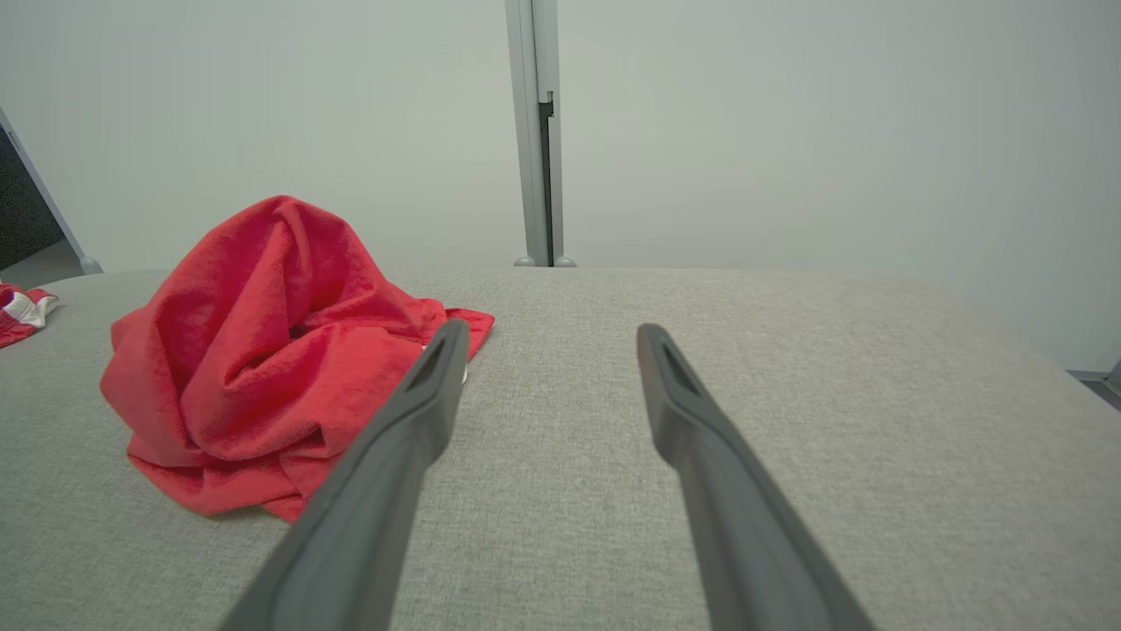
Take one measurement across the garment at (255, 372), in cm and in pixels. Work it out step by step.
Physical size ≈ 16.1 cm
Opposite edges: (146, 474), (374, 263)
Size in pixels = √((374 - 146)² + (474 - 263)²) = 311 px
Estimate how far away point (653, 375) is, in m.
0.09
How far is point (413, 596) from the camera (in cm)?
16.7
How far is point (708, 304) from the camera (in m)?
0.35
